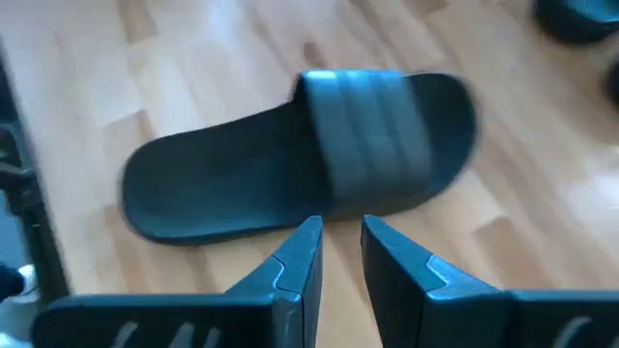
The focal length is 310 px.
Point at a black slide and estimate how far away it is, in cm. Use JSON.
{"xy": [358, 150], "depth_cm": 18.9}
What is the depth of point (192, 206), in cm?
21.5
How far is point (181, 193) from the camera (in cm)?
21.6
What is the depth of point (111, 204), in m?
0.241
